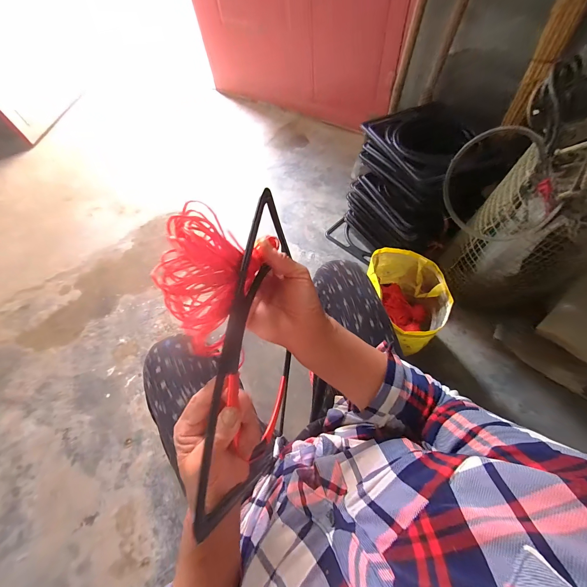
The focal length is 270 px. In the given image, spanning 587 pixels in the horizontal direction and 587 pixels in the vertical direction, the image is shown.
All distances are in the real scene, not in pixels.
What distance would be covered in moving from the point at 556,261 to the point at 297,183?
102.0 centimetres

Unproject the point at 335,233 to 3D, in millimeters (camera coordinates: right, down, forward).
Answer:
(182, -260, 1181)

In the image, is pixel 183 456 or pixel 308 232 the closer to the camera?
pixel 183 456

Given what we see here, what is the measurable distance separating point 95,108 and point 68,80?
17.5 cm

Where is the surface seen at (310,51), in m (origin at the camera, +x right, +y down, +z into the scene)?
(0.081, -1.183, 1.327)

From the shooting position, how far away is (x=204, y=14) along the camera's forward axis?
150.9 cm

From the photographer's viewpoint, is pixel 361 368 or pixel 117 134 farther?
pixel 117 134

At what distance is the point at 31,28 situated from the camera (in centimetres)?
147.8

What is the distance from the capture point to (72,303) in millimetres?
1119

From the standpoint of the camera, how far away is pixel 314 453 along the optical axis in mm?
380

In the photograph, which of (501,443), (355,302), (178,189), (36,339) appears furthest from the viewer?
(178,189)

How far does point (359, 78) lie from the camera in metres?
1.233

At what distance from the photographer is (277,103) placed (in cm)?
159.3

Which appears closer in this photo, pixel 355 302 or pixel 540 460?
pixel 540 460

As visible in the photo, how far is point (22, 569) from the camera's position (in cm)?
68.1

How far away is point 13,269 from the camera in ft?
3.954

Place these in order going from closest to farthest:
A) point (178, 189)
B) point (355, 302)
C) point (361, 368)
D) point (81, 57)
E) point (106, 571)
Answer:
point (361, 368) → point (355, 302) → point (106, 571) → point (178, 189) → point (81, 57)

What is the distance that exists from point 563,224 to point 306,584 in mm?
683

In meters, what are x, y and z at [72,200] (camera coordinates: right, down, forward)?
(-1.162, -0.488, 1.428)

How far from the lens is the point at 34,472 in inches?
31.34

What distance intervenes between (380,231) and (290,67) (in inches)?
43.70

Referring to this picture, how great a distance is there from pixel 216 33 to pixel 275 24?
0.421 meters

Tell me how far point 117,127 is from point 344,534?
89.21 inches
